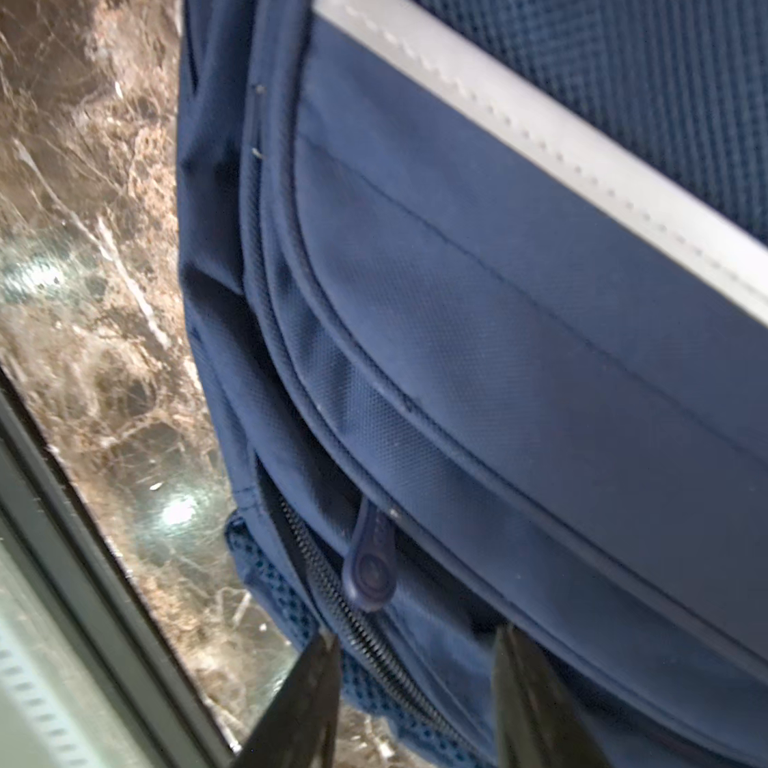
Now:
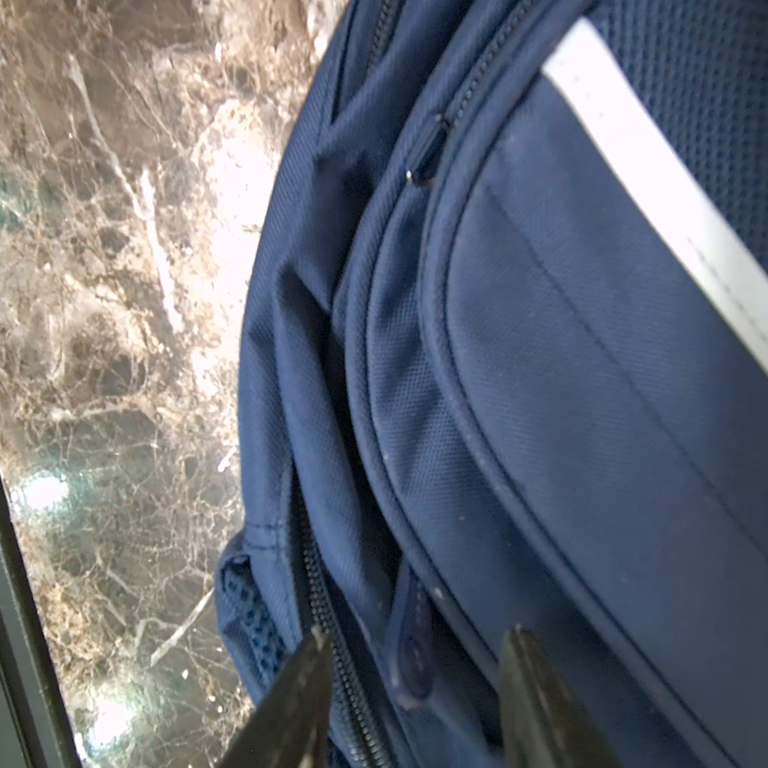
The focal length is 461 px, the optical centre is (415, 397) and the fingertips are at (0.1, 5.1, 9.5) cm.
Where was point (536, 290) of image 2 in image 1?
[386, 219]
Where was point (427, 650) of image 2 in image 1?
[387, 560]
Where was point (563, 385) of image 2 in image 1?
[435, 297]
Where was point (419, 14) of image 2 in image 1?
out of view
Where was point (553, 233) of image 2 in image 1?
[381, 160]
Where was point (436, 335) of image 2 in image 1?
[309, 287]
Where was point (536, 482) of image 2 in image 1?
[431, 394]
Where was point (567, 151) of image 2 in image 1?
[361, 78]
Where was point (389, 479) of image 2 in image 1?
[327, 426]
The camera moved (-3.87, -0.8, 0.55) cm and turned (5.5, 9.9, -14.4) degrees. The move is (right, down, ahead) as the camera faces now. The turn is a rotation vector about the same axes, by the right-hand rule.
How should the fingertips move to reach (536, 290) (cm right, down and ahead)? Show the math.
Match in image 1: (386, 219)
Lens distortion: small
Corrected for the turn = (386, 219) rotated by (-5.5, -9.9, 14.4) degrees = (347, 254)
Disparity in x = 347 - 536 = -189 px
Pixels from centre = 347 - 415 = -68 px
Depth = (focal length × move right - pixels from centre × move ahead) / disparity = (461 × (-3.87) - (-68) × 0.55) / (-189) = (-1784.07 - (-37.4)) / (-189) = -1746.67 / (-189) = 9.2 cm
Right of the camera = (x - centre x) × depth / focal length = (536 - 415) × 9.2 / 461 = 2.4 cm
Down from the camera = (y - centre y) × depth / focal length = (290 - 397) × 9.2 / 461 = -2.1 cm
From the fingertips = (right, down, depth) - fingertips = (2.4, -2.1, 9.2) - (0.1, 5.1, 9.5) = (2.3, -7.2, -0.3) cm
Between the fingers? no
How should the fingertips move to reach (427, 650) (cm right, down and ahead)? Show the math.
Match in image 1: (387, 560)
Lens distortion: small
Corrected for the turn = (387, 560) rotated by (-5.5, -9.9, 14.4) degrees = (254, 594)
Disparity in x = 254 - 427 = -173 px
Pixels from centre = 254 - 415 = -161 px
Depth = (focal length × move right - pixels from centre × move ahead) / disparity = (461 × (-3.87) - (-161) × 0.55) / (-173) = (-1784.07 - (-88.55)) / (-173) = -1695.52 / (-173) = 9.8 cm
Right of the camera ≈ 0.2 cm
Down from the camera ≈ 5.0 cm
From the fingertips = (right, down, depth) - fingertips = (0.2, 5.0, 9.8) - (0.1, 5.1, 9.5) = (0.1, -0.1, 0.3) cm
Between the fingers? yes
